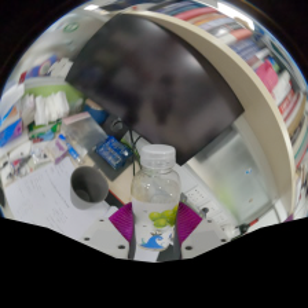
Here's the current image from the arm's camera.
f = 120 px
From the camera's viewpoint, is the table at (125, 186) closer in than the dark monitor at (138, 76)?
No.
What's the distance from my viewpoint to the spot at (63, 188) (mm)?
I'd say 236 mm.
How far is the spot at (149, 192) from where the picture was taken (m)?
About 0.100 m from the camera.
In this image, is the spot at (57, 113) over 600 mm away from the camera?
No.
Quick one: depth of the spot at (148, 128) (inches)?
It's roughly 14.8 in from the lens.
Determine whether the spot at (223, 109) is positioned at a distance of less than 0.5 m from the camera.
Yes.
